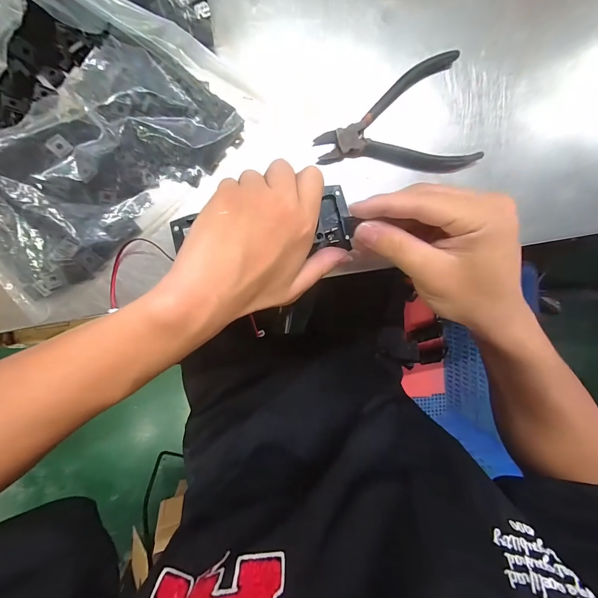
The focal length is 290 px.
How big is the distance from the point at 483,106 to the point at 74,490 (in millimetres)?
1409

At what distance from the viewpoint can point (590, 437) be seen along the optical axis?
25.3cm

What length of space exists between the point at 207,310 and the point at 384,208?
129mm

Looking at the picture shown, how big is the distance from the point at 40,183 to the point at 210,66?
0.485 ft

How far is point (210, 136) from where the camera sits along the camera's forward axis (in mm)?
229

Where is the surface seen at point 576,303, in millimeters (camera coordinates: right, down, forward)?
(1261, 22, 1346)

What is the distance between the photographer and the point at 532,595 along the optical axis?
0.516ft

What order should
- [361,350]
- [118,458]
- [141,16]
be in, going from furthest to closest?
[118,458]
[361,350]
[141,16]

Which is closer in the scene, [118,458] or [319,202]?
[319,202]

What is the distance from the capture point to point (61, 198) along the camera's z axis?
202mm

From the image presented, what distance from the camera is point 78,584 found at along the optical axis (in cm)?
17.0

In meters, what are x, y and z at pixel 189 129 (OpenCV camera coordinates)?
(-0.085, -0.131, 0.225)

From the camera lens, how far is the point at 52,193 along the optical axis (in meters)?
0.20

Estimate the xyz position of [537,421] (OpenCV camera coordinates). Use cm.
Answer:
(20.9, 10.8, 25.9)

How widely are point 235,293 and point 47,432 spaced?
5.10 inches

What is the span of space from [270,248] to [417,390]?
1.05 meters

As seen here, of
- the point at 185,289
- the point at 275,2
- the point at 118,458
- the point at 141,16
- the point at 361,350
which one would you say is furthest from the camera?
the point at 118,458

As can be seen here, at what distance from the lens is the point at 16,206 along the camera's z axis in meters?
0.18

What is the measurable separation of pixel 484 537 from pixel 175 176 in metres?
0.33

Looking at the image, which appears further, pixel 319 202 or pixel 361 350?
pixel 361 350

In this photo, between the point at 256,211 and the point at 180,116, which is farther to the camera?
the point at 180,116

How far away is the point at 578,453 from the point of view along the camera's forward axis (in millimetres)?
256

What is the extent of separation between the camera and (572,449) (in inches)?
10.13
